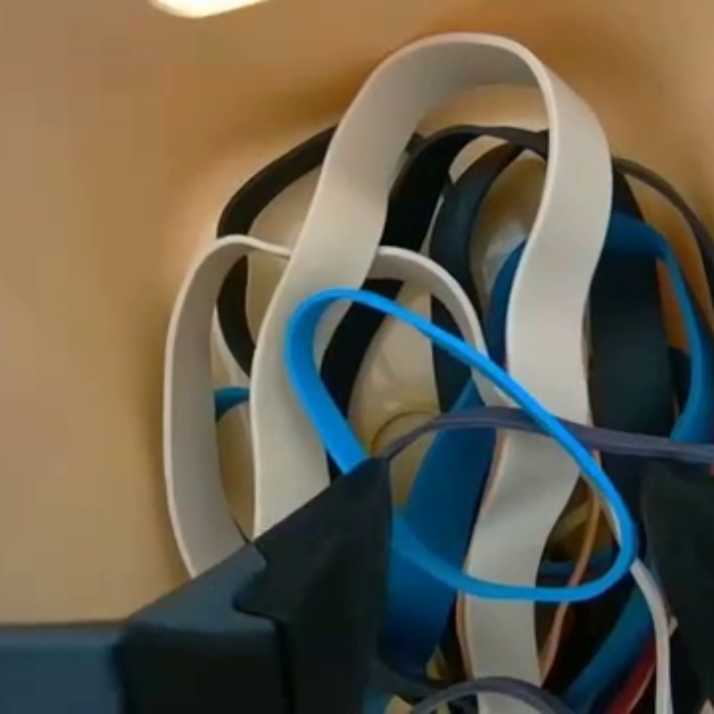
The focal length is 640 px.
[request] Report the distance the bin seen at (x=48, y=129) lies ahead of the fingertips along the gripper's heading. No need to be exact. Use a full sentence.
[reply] The forward offset of the bin from the gripper's fingertips along the approach axis is 28 mm.
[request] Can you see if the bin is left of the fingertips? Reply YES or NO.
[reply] YES.
